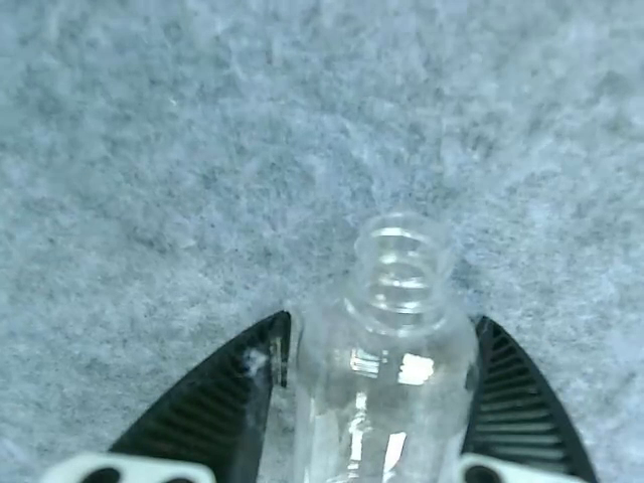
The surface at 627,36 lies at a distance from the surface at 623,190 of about 32 mm.
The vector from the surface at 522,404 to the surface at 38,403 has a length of 154 mm.
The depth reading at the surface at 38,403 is 155 mm.
